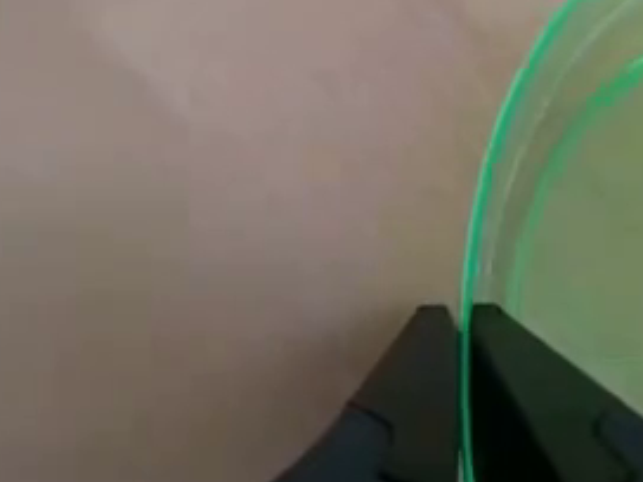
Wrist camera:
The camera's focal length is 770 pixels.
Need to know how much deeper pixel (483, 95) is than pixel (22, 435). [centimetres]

2.6

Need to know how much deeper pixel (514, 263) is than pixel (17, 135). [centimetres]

2.2

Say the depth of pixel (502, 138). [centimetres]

12.0

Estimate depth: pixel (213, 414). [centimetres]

10.1

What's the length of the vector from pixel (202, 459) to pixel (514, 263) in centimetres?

5.5

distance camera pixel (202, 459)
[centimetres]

10.0

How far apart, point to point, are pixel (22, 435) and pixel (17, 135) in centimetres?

3.6

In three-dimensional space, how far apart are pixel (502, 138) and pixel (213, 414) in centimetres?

6.0

